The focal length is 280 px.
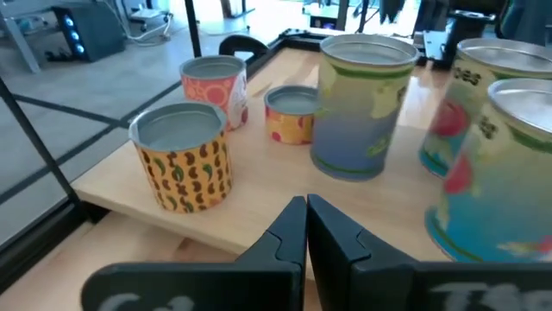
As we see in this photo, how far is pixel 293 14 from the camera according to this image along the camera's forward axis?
338.1 centimetres

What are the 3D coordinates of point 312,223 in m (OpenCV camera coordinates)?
(0.011, 0.020, 0.088)

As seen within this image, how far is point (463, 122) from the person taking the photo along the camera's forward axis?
0.204 m

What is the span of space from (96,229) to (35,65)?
3310 millimetres

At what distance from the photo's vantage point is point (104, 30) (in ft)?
9.255

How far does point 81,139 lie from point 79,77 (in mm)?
1113

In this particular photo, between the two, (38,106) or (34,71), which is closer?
(38,106)

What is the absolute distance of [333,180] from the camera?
0.233 metres

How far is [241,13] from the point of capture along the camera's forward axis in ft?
11.583

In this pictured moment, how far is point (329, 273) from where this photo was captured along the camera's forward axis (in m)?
0.074

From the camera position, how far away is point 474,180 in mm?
148

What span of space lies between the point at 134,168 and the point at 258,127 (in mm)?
124

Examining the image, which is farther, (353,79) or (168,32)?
(168,32)

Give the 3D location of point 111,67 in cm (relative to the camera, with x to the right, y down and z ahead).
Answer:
(-159.0, -86.7, 263.7)

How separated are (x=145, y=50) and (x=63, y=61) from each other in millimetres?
772

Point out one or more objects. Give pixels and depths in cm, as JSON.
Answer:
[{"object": "bean-patterned can", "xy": [181, 155], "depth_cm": 17.8}]

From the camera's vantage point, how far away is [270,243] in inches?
2.65

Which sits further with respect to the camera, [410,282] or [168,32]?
[168,32]
